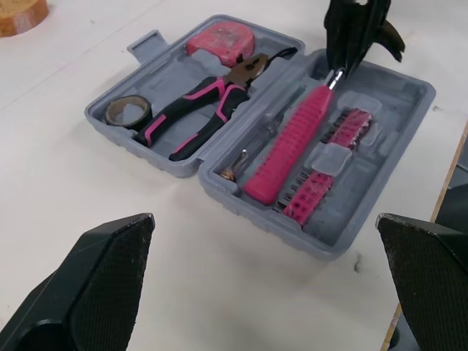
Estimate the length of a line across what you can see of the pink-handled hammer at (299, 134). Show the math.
True size ≈ 2.5 cm
Edge pixels: (284, 126), (310, 141)
Apparent size = √((310 - 284)² + (141 - 126)²) = 30 px
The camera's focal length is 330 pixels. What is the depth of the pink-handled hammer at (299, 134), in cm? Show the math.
Distance from the camera = focal length · true size / apparent size = 330 · 2.5 / 30 = 27.5 cm
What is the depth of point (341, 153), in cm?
25.3
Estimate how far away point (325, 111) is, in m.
0.276
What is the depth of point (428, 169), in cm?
26.2
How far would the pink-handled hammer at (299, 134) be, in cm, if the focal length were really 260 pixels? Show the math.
Distance from the camera = focal length · true size / apparent size = 260 · 2.5 / 30 = 21.7 cm
